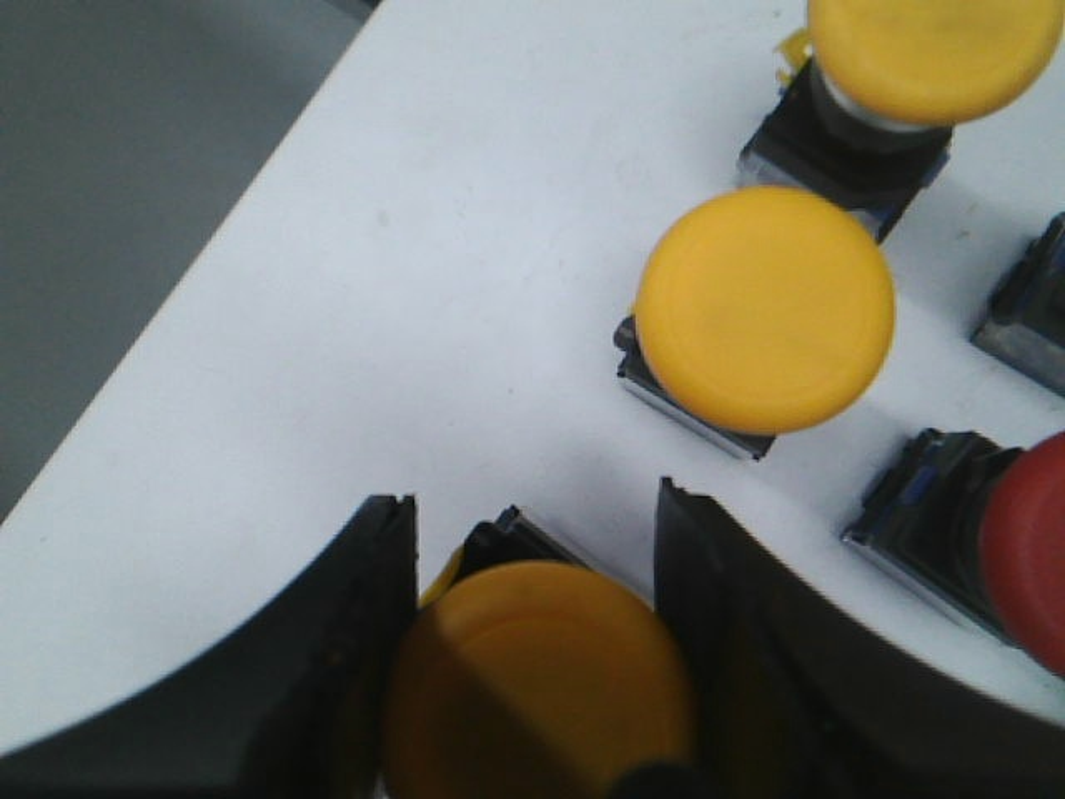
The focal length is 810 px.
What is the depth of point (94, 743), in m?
0.062
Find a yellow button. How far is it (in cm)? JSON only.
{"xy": [767, 295], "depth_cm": 12.3}
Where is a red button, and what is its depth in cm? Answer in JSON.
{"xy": [1022, 533], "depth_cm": 11.4}
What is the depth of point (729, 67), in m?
0.207
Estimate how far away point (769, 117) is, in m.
0.167
